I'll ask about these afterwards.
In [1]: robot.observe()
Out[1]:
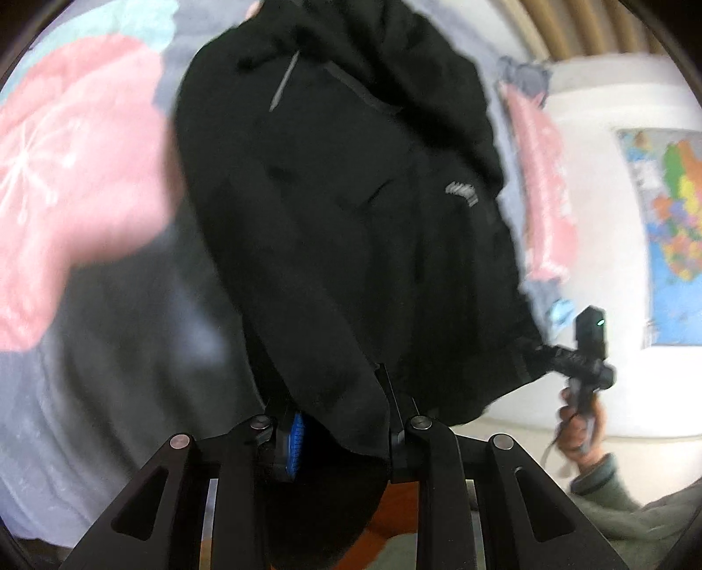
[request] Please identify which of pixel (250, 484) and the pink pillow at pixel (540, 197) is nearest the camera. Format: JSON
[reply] {"value": "pixel (250, 484)"}
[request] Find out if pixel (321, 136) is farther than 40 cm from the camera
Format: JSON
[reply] {"value": false}
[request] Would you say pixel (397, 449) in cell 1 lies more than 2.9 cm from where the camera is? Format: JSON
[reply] {"value": true}
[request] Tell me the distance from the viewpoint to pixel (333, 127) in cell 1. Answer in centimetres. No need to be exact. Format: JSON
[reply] {"value_cm": 18}
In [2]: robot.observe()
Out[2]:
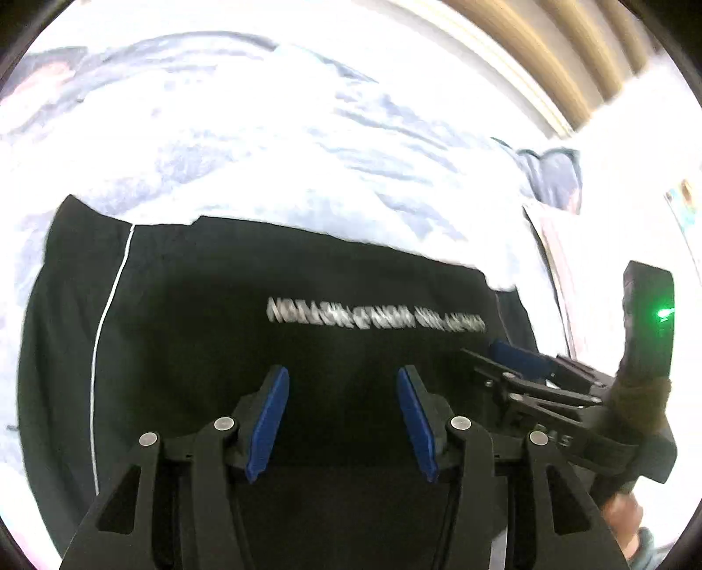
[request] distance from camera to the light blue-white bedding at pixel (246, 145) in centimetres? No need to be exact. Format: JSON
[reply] {"value_cm": 30}
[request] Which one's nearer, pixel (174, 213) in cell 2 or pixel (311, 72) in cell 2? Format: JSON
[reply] {"value": "pixel (174, 213) in cell 2"}
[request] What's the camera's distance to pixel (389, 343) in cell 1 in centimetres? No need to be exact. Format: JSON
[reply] {"value_cm": 20}
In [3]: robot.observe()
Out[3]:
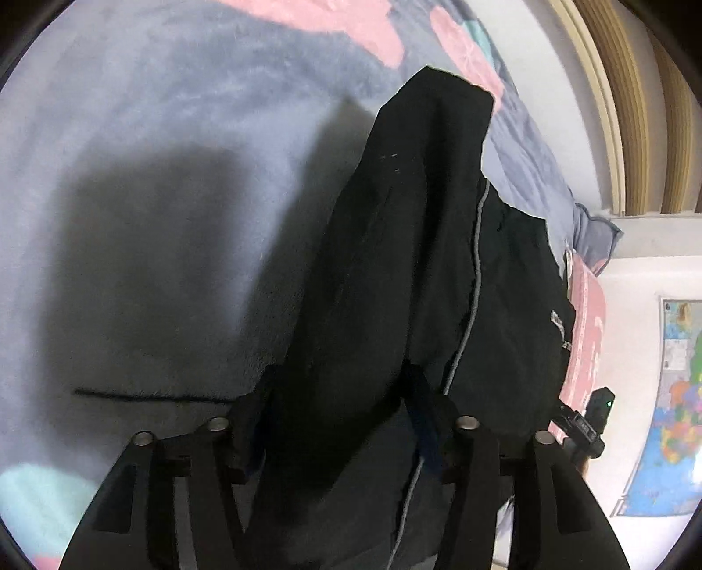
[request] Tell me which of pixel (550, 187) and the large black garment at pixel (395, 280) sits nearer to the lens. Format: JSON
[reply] {"value": "large black garment at pixel (395, 280)"}
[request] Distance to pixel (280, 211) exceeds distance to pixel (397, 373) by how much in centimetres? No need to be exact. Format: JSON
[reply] {"value_cm": 2}
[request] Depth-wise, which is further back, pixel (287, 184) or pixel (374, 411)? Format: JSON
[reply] {"value": "pixel (287, 184)"}
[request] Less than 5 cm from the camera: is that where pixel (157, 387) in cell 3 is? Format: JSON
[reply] {"value": false}
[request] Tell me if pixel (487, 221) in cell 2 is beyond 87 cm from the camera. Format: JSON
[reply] {"value": false}
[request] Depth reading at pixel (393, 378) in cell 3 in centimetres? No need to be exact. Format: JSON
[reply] {"value_cm": 12}
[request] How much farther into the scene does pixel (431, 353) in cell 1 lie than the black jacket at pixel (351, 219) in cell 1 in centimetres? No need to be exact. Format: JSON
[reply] {"value_cm": 5}
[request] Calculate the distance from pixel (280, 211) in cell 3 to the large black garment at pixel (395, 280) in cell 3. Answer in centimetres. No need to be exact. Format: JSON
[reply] {"value_cm": 7}
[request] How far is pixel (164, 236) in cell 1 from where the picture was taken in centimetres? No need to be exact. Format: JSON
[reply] {"value_cm": 11}
